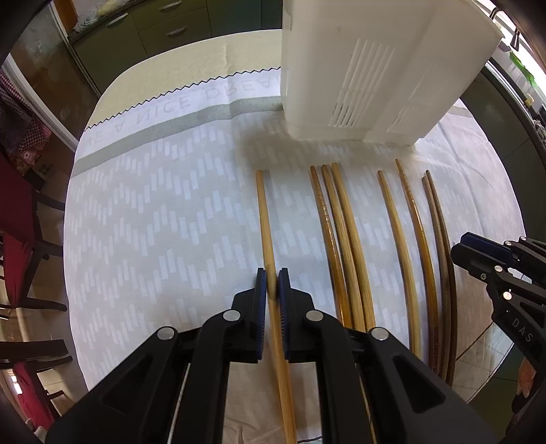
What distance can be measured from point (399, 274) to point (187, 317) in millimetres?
151

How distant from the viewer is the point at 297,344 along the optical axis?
67 millimetres

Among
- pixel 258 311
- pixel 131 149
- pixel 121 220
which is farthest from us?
pixel 131 149

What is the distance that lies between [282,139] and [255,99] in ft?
0.188

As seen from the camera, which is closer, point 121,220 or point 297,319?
point 297,319

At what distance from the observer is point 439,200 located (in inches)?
5.85

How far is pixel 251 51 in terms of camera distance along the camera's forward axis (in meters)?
0.208

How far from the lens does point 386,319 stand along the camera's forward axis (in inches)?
4.78

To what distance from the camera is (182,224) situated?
0.458 ft

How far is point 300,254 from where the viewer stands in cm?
13.5

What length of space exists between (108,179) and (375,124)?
0.239m

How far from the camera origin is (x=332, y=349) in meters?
0.060

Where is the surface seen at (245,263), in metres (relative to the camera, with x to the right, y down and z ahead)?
(-0.016, 0.025, 0.133)

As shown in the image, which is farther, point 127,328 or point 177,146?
point 177,146

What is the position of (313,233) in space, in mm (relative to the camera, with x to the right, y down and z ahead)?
(28, 6, 139)

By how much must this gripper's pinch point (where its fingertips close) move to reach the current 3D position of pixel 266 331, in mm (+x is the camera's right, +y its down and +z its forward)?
(-3, 33, -10)

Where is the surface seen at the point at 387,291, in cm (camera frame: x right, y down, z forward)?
(8.2, 4.8, 12.7)

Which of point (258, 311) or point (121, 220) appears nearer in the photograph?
point (258, 311)

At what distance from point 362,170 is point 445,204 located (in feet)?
0.314

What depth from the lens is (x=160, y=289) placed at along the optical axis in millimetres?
126

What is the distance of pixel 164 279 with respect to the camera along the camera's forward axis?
12.8 centimetres

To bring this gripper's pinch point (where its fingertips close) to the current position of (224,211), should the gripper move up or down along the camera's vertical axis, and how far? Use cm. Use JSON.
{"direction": "up", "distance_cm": 4.4}

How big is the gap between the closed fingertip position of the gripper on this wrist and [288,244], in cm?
2.5

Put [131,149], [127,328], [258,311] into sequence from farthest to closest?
[131,149], [127,328], [258,311]

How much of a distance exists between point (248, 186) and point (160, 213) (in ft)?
0.229

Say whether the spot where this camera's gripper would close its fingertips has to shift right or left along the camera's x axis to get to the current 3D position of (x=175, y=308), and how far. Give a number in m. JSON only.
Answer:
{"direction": "left", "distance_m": 0.064}

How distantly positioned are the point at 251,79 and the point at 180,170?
12.8 centimetres
